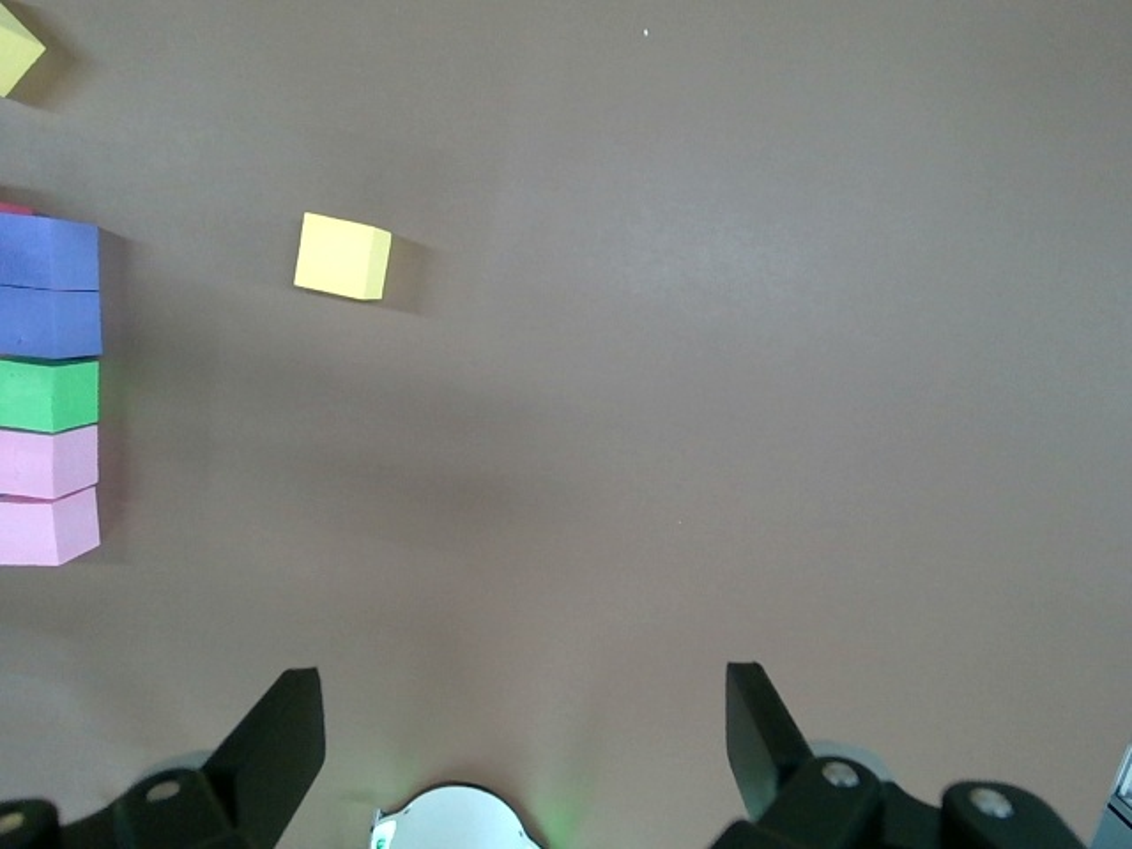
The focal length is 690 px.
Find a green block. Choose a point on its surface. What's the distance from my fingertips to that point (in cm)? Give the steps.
Where the fingertips would meet: pixel (524, 676), depth ≈ 16.4 cm
Green block: pixel (45, 397), depth ≈ 60.2 cm
Forward = object depth - fingertip depth = 60.2 - 16.4 = 43.8 cm
Right of the fingertips ≈ -45.5 cm
Down from the fingertips ≈ -8.7 cm
Total distance = √(forward² + right² + down²) = √(43.8² + (-45.5)² + (-8.7)²) = 63.8 cm
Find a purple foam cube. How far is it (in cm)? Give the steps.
Pixel: (45, 252)
Edges: (47, 289), (50, 218)
Size in the image = √((50 - 47)² + (289 - 218)²) = 71 px
Real size ≈ 6.0 cm
Depth = focal length · real size / size in the image = 690 · 6.0 / 71 = 58.3 cm
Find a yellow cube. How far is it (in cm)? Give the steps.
Pixel: (344, 255)
Edges: (299, 249), (386, 266)
Size in the image = √((386 - 299)² + (266 - 249)²) = 89 px
Real size ≈ 7.4 cm
Depth = focal length · real size / size in the image = 690 · 7.4 / 89 = 57.4 cm
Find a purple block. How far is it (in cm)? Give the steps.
Pixel: (41, 464)
Edges: (47, 433), (50, 497)
Size in the image = √((50 - 47)² + (497 - 433)²) = 64 px
Real size ≈ 5.9 cm
Depth = focal length · real size / size in the image = 690 · 5.9 / 64 = 63.6 cm
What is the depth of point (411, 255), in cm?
63.7
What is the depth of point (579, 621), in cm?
70.2
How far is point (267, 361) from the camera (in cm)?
65.5
